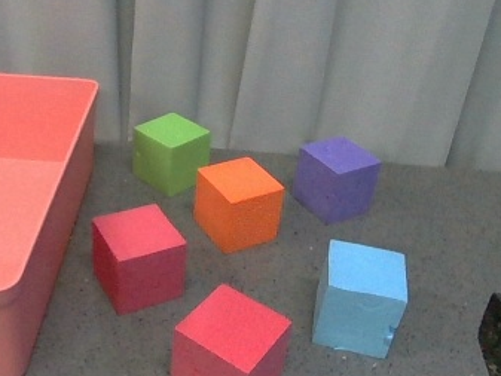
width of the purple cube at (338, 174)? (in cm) 8.2 cm
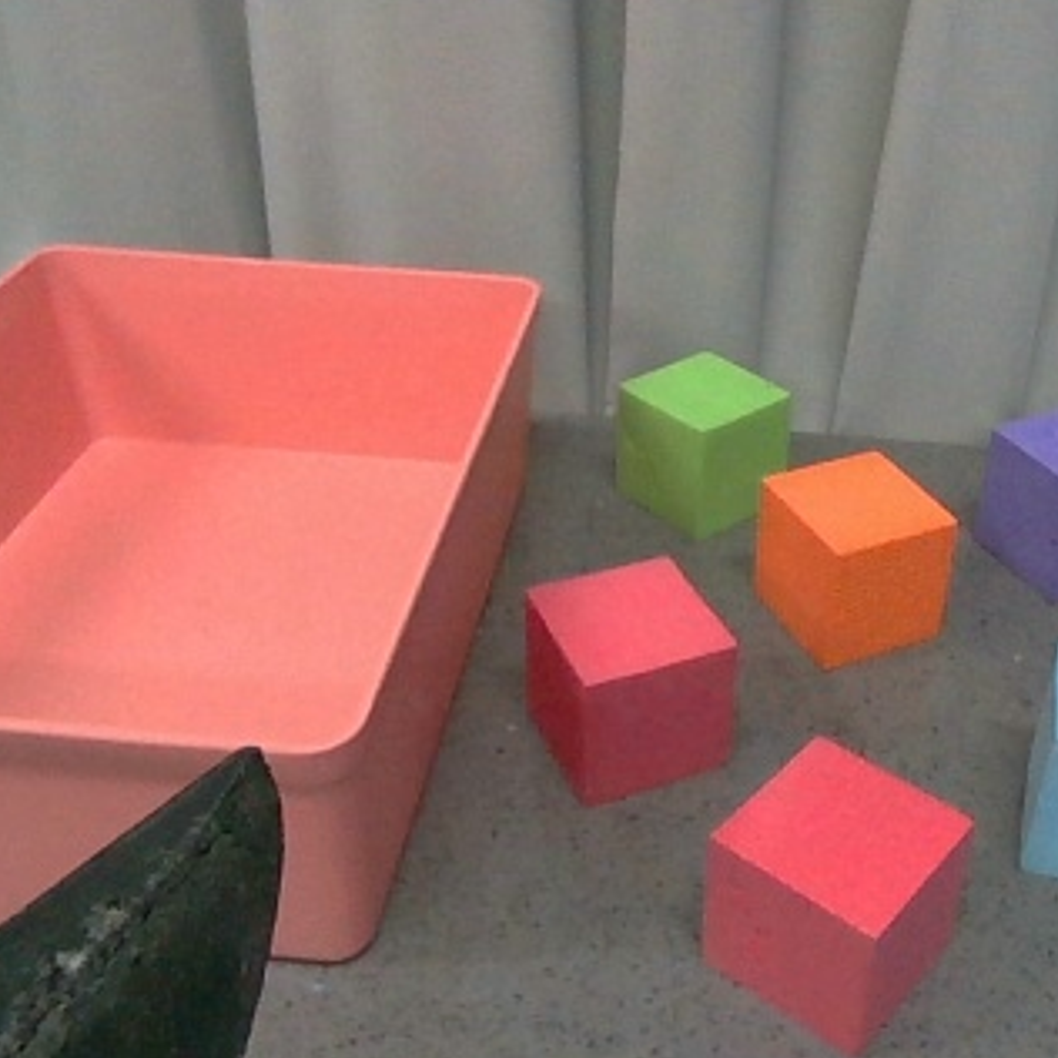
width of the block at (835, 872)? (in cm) 8.0 cm
